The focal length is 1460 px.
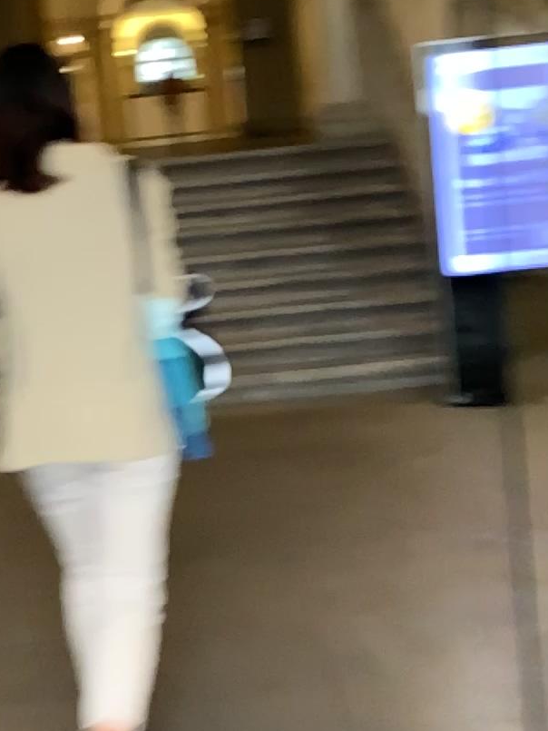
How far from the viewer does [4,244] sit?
3.09 meters

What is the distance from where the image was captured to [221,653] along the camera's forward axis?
421 centimetres

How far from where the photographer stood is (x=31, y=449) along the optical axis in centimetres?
309

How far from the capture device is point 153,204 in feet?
10.3

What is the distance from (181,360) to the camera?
10.4 feet

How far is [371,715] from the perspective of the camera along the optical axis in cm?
372

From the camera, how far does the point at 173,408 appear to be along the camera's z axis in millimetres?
3154

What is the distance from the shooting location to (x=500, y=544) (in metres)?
5.01

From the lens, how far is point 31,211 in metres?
3.09
